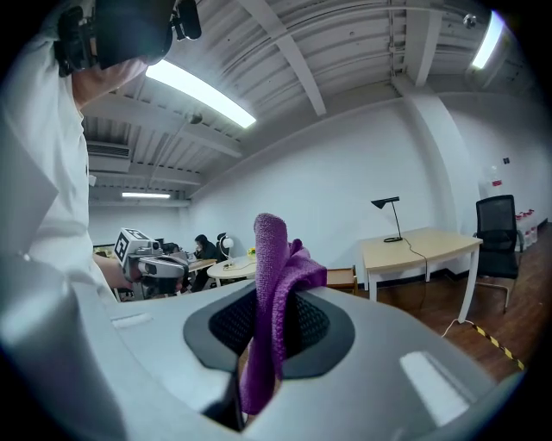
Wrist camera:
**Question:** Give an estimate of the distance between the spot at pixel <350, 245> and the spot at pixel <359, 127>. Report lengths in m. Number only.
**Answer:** 1.61

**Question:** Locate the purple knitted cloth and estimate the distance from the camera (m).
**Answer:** <274, 257>, 0.09 metres

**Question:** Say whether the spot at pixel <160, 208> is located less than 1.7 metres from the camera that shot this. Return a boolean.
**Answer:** False

